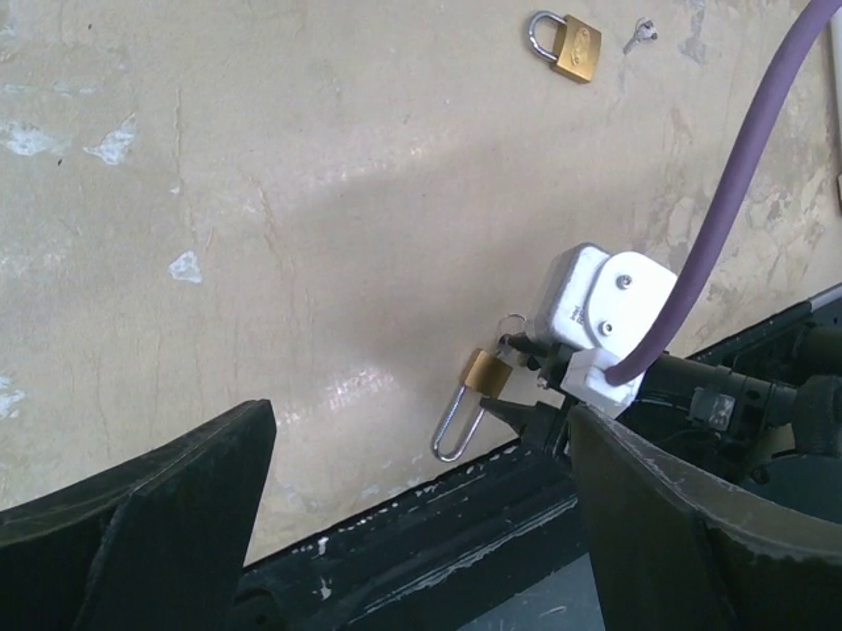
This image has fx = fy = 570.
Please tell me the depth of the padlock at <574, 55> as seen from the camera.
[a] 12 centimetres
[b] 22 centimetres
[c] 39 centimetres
c
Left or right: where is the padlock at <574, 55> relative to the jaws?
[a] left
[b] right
b
